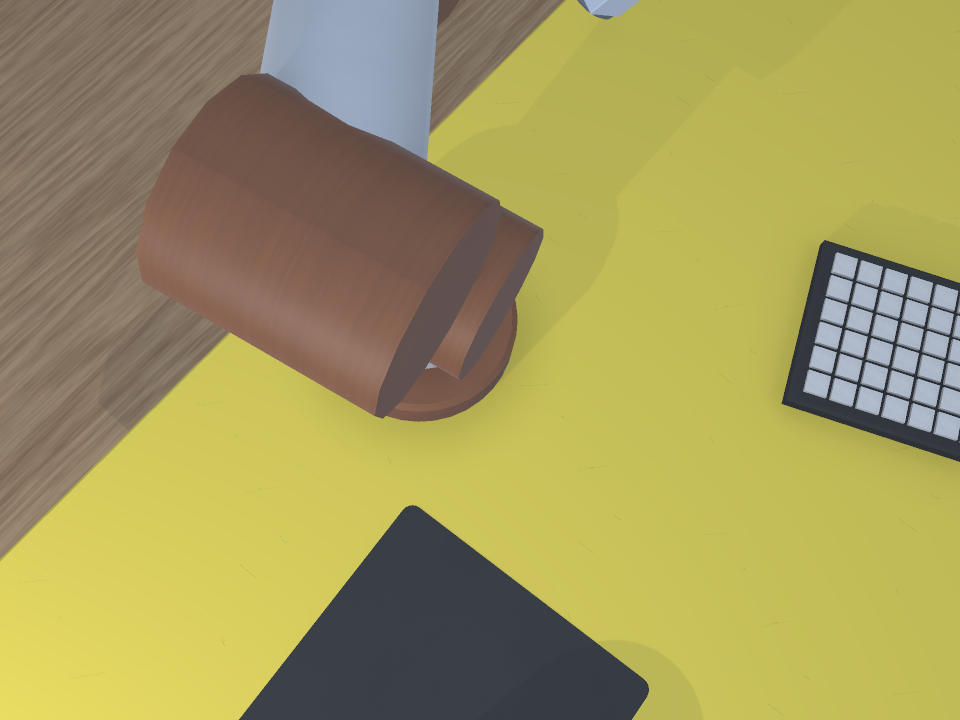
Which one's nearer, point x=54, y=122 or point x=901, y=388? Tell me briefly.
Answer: Point x=901, y=388, I think.
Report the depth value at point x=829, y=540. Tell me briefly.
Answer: It's about 74.1 cm away.
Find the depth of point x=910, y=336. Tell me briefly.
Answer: Roughly 77.2 cm.
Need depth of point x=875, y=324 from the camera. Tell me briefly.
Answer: Roughly 77.3 cm.
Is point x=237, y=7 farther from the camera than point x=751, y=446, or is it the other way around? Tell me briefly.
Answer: The more distant is point x=237, y=7.
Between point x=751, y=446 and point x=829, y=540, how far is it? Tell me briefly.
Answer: Best guess: 8.2 cm.
